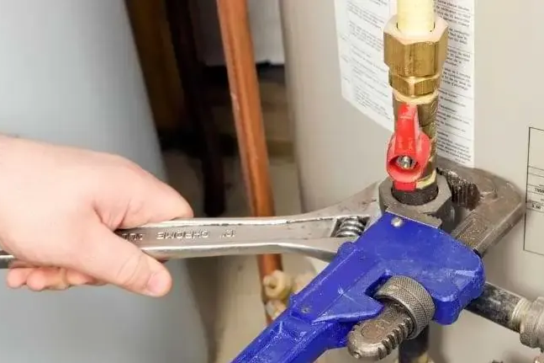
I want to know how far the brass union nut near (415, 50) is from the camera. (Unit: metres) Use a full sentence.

In this image, the depth of the brass union nut near (415, 50) is roughly 0.636 m.

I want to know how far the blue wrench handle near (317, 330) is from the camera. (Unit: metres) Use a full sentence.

In this image, the depth of the blue wrench handle near (317, 330) is roughly 0.663 m.

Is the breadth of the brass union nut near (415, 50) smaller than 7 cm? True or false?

true

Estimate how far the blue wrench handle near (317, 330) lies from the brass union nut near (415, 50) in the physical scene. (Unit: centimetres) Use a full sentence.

Measured point to point, the brass union nut near (415, 50) and the blue wrench handle near (317, 330) are 15.0 cm apart.

